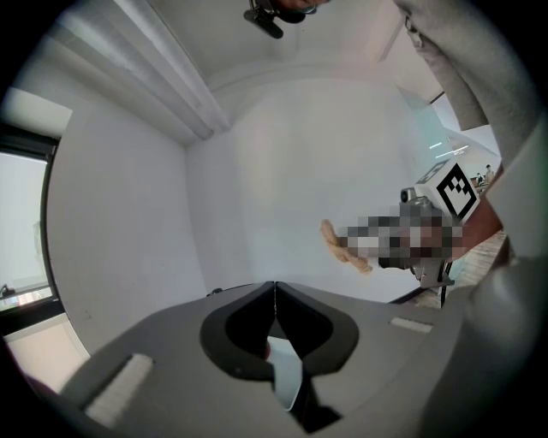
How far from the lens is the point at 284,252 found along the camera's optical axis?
0.971m

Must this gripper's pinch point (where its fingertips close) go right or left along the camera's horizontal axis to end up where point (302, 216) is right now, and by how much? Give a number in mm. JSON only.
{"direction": "right", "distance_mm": 206}

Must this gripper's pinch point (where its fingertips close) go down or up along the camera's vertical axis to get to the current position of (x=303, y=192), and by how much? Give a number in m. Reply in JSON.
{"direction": "up", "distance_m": 0.247}

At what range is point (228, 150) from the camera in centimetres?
103.1

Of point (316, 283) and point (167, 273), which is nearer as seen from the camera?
point (167, 273)

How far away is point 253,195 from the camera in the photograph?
3.286 feet

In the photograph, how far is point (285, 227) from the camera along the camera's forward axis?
0.968 m

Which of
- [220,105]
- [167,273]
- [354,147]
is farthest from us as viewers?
[220,105]

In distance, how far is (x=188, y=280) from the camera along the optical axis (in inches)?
35.06

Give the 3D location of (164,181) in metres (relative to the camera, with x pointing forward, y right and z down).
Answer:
(0.818, -0.856, -0.283)

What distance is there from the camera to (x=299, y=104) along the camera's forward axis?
0.929 m

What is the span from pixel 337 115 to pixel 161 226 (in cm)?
165.2

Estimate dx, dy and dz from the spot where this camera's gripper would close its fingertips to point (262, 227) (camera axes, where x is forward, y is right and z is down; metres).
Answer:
(0.883, -0.097, 0.019)

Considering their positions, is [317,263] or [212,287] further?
[212,287]

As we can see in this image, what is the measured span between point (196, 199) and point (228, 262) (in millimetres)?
629

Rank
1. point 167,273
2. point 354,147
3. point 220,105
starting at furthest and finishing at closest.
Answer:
point 220,105 > point 354,147 > point 167,273

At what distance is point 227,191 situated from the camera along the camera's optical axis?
103.1 cm

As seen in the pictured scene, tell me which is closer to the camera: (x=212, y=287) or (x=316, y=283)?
(x=316, y=283)

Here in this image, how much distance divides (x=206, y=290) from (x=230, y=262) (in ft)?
1.402

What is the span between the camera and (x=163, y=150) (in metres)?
0.804

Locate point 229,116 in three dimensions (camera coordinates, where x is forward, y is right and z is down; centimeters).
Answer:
(102.7, -42.6, -98.1)

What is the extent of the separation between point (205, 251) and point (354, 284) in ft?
4.276

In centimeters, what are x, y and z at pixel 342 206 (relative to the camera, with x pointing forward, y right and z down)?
(90.6, 51.3, -8.5)

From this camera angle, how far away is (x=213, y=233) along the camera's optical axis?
41.27 inches

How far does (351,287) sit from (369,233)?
1071mm

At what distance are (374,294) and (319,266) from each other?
0.621 meters

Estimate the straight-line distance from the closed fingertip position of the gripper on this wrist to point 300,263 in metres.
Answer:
0.919
